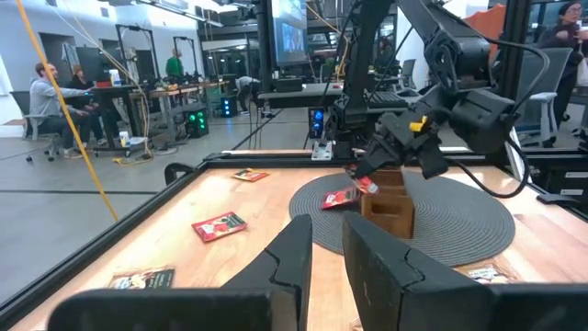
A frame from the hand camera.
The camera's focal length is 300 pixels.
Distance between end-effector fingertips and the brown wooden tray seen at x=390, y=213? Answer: 35.5 centimeters
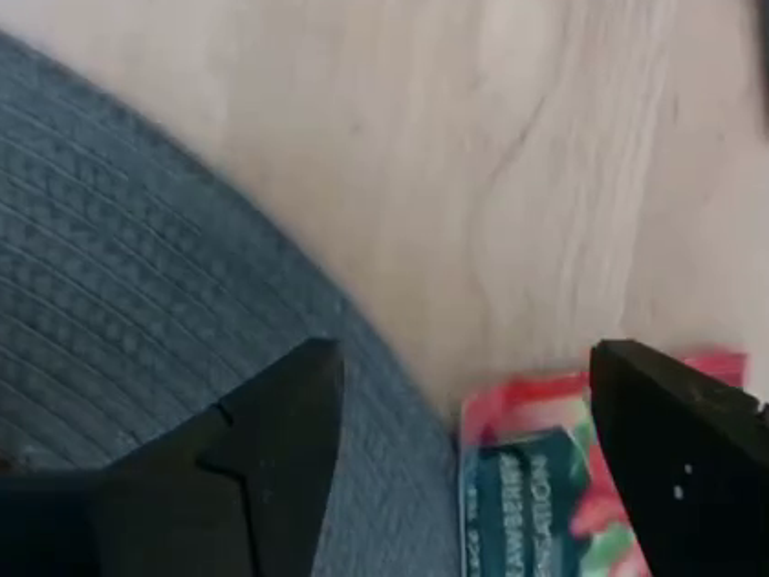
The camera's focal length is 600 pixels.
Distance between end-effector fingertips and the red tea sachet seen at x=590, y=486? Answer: 4.7 centimeters
